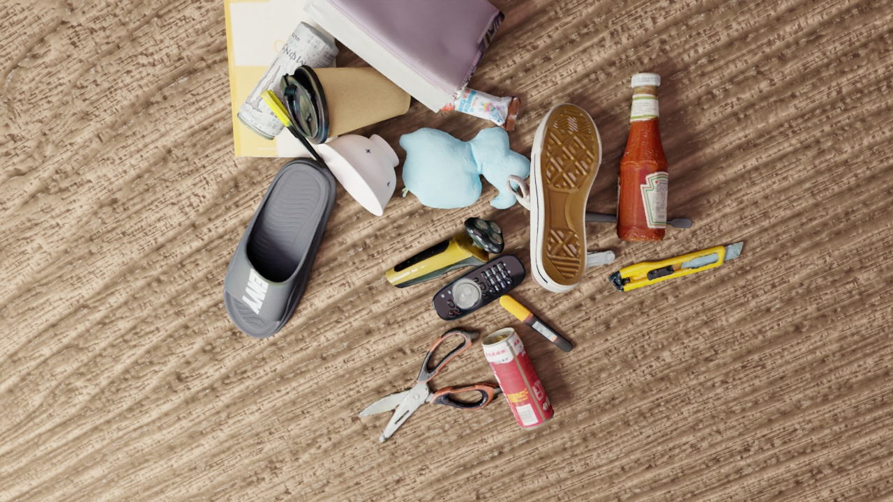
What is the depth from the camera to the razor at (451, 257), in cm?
85.3
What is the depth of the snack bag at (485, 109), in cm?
81.7
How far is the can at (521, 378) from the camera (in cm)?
87.8
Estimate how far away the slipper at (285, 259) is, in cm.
85.8
